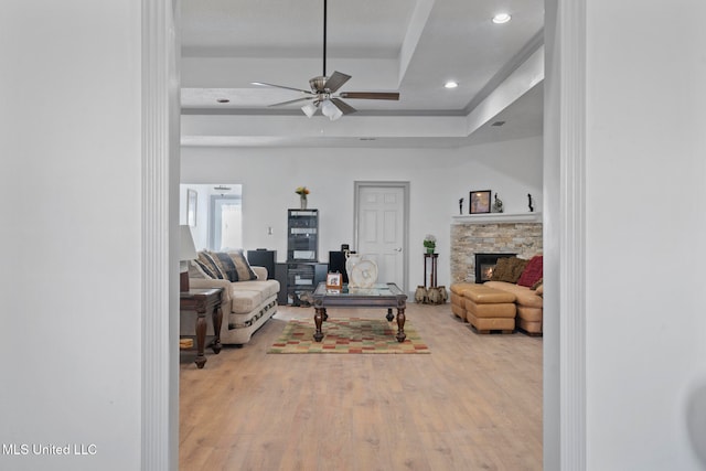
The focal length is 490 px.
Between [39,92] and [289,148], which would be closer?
[39,92]

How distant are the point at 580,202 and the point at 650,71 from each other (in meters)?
0.45

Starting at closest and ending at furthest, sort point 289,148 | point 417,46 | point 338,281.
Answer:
point 417,46
point 338,281
point 289,148

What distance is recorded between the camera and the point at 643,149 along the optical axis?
57.2 inches

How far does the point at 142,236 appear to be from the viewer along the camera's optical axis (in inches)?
56.6

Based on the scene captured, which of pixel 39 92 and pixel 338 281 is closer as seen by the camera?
pixel 39 92

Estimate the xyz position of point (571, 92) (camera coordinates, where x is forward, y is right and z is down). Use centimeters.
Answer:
(147, 67, -44)

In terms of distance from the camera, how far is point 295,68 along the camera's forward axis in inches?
219

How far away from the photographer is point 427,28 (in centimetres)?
401

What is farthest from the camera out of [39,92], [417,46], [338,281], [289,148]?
[289,148]

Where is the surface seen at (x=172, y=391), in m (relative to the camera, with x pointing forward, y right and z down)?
(1.50, -0.56, 0.48)

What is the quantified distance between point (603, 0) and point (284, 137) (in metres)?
6.20

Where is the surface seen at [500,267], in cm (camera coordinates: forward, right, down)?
(693, 210, 46)

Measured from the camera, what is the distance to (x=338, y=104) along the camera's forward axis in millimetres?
4520

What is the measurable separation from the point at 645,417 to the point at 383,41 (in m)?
4.54

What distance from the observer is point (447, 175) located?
827 centimetres

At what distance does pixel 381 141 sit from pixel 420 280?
8.02ft

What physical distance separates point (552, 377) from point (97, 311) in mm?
1419

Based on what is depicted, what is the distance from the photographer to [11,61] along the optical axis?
4.73 ft

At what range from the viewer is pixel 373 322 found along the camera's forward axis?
6.21 meters

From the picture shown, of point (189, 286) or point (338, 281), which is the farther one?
point (338, 281)

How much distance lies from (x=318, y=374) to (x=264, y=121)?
14.9 feet

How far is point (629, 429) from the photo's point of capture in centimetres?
145
